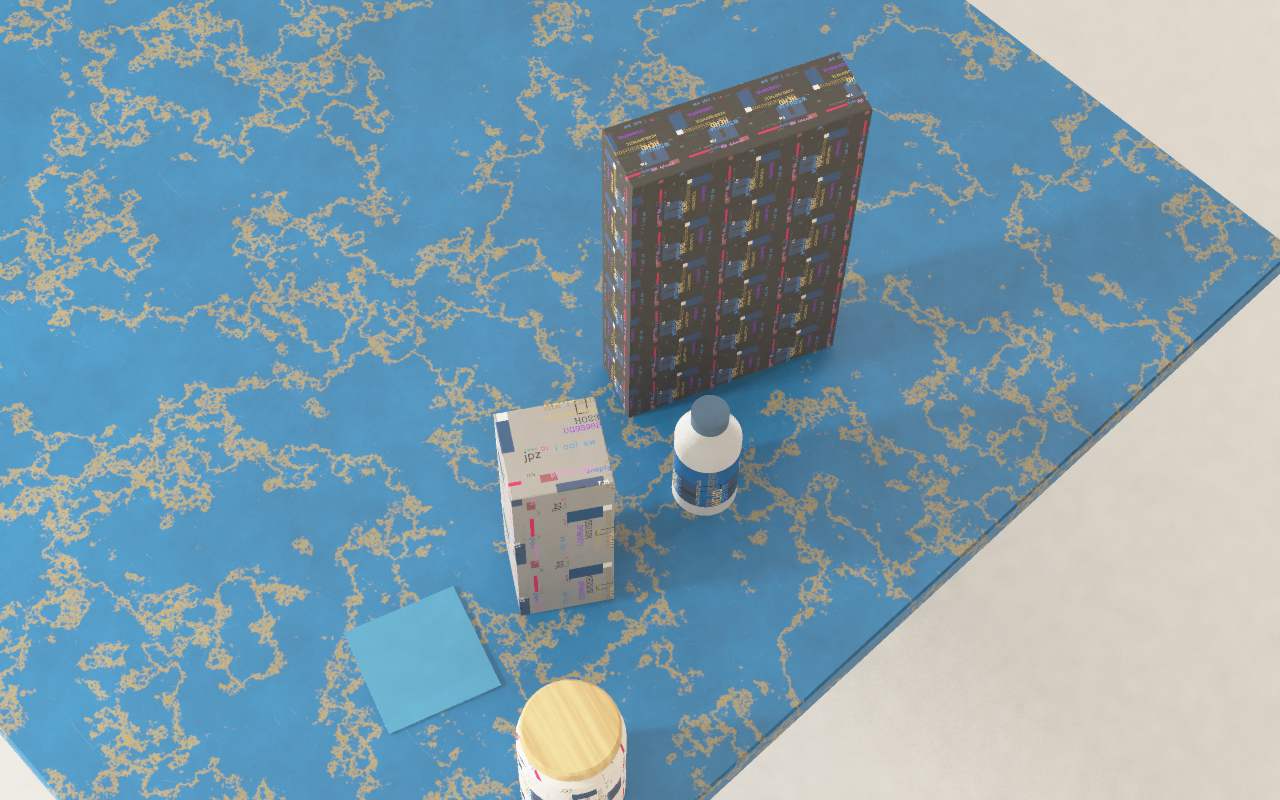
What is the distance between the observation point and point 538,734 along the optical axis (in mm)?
1549

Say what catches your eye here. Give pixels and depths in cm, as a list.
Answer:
- jar (571,744): 154.6 cm
- tile (421,660): 170.7 cm

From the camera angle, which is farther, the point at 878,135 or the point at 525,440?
the point at 878,135

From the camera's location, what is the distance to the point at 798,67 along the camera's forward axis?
1594 mm

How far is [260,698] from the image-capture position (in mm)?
1692

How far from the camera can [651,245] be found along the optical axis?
1610mm

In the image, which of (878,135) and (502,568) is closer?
(502,568)

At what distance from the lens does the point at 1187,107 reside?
2839 millimetres

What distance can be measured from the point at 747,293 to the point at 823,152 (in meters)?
0.167

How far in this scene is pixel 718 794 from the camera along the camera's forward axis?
7.762ft

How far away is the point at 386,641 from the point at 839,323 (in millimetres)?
473

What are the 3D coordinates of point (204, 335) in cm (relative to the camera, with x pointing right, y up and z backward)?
(-36.8, 5.5, -185.6)

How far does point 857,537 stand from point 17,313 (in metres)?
0.734

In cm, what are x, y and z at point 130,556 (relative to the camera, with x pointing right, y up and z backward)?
(-40.7, -12.5, -175.1)

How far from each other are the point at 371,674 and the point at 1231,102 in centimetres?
161.8

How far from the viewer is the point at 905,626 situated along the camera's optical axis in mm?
2468

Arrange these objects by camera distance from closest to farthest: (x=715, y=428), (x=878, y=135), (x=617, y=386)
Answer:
(x=715, y=428) < (x=617, y=386) < (x=878, y=135)

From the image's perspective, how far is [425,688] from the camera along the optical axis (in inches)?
66.75
